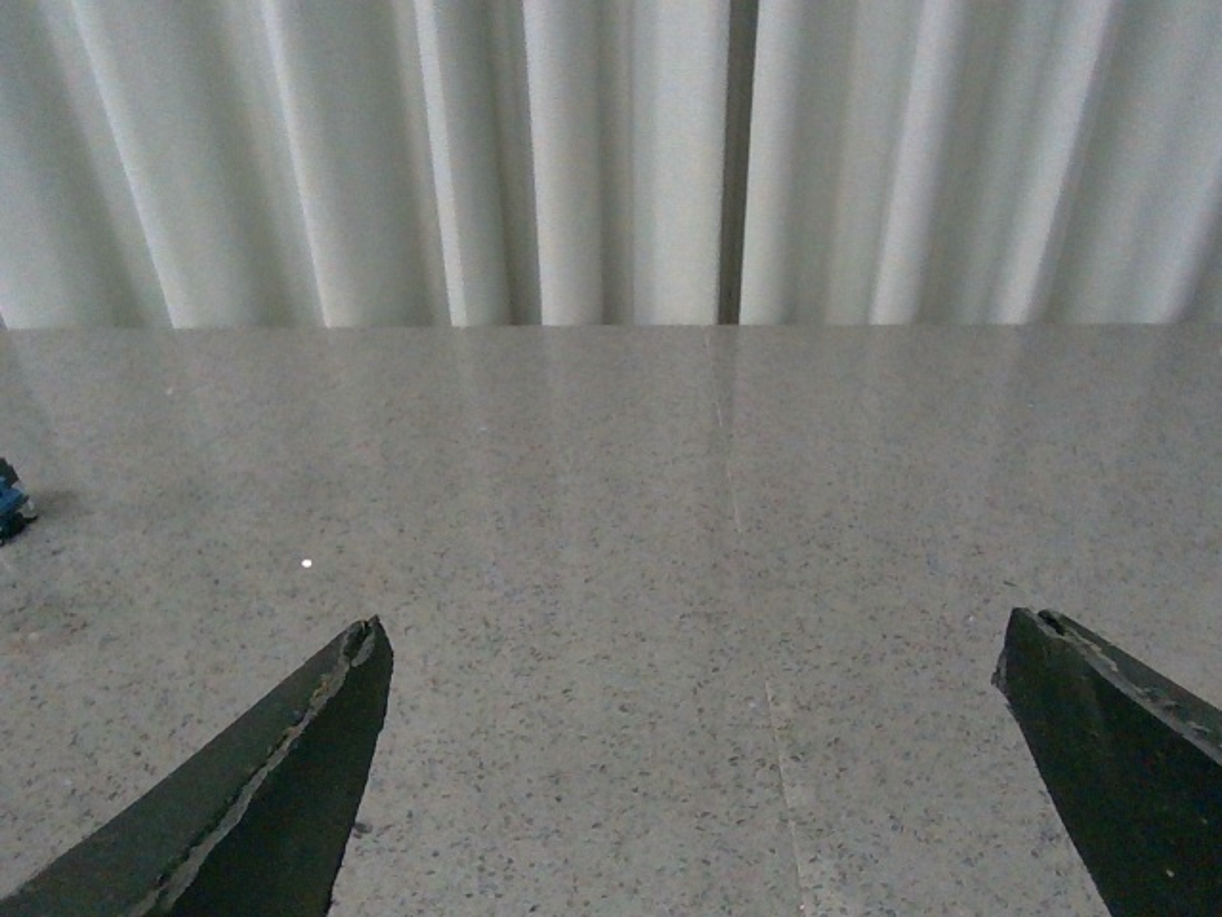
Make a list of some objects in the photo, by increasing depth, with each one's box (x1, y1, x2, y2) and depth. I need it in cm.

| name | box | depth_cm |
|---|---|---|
| dark blue object | [0, 458, 36, 544] | 39.3 |
| white curtain | [0, 0, 1222, 329] | 61.9 |

